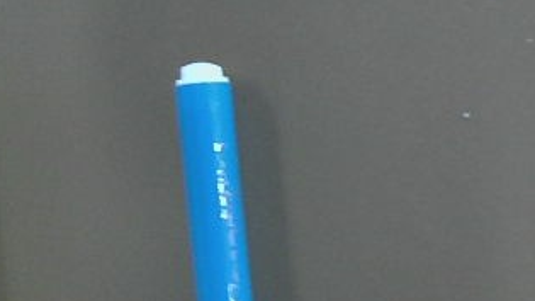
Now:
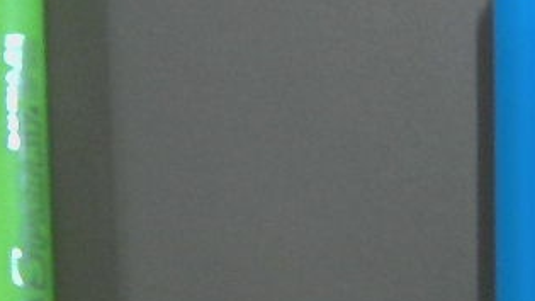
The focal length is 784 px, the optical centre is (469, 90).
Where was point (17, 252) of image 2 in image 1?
out of view
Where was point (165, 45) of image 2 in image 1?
[25, 118]
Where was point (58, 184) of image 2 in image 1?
out of view
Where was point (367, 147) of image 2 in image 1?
[157, 178]
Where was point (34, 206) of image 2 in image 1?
out of view
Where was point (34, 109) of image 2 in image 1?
out of view
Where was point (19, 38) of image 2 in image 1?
out of view
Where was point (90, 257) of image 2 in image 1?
out of view
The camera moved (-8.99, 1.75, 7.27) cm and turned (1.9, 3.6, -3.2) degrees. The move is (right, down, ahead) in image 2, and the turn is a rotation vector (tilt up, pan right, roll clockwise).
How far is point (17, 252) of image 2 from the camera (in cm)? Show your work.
In image 1: out of view, so can't triangulate
Depth ≈ 14.0 cm
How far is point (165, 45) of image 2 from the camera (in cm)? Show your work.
In image 1: (25, 118)
Lens distortion: small
Corrected for the turn = (25, 118) rotated by (-1.9, -3.6, 3.2) degrees = (-45, 118)
Shift in x = -45 − 165 = -210 px
Pixels from centre = -45 − 469 = -514 px
Depth = (focal length × move right − pixels from centre × move ahead) / shift = (784 × (-8.99) − (-514) × 7.27) / (-210) = (-7048.16 − (-3736.78)) / (-210) = -3311.38 / (-210) = 15.8 cm
